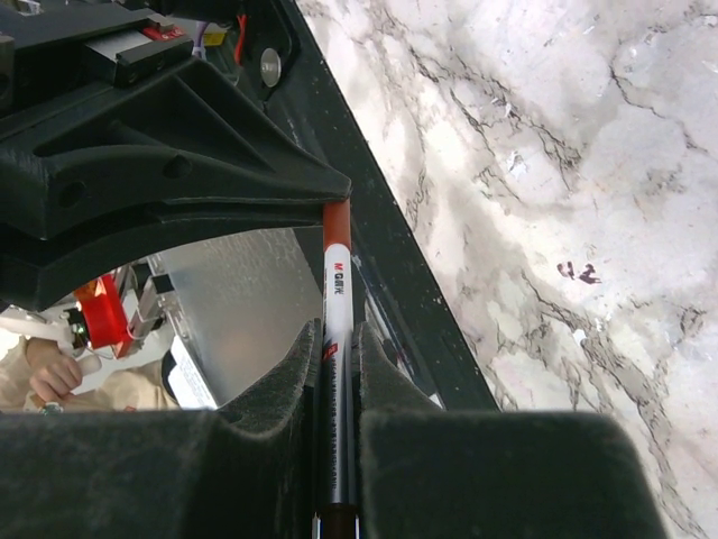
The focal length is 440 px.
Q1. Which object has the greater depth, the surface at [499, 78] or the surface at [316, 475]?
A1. the surface at [499, 78]

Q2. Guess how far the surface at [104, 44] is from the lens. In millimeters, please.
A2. approx. 130 millimeters

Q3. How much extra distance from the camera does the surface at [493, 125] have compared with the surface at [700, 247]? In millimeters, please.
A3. approx. 57 millimeters

